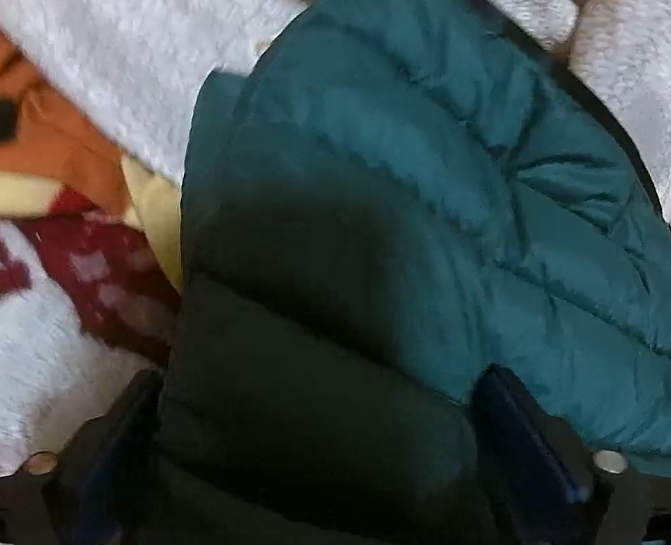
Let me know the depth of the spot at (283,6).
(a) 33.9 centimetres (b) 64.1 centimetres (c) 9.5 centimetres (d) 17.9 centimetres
(d) 17.9 centimetres
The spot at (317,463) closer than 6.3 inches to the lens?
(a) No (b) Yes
(b) Yes
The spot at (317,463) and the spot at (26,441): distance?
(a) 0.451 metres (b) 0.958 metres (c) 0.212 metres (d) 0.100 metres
(d) 0.100 metres
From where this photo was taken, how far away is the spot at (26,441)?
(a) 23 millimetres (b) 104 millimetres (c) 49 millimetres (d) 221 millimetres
(b) 104 millimetres
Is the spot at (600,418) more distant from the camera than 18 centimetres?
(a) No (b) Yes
(a) No
